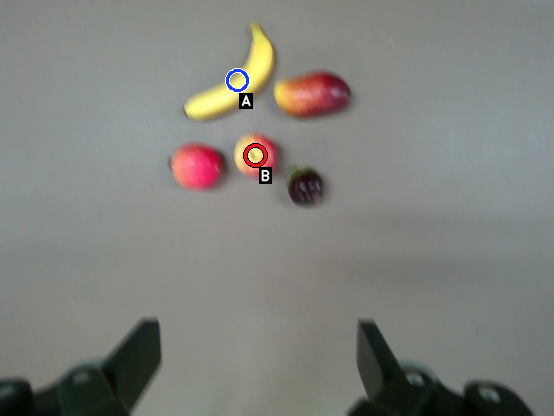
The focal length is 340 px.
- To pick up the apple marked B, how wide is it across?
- 6.6 centimeters.
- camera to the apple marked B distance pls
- 53.4 centimeters.
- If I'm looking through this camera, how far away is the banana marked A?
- 55.4 centimeters.
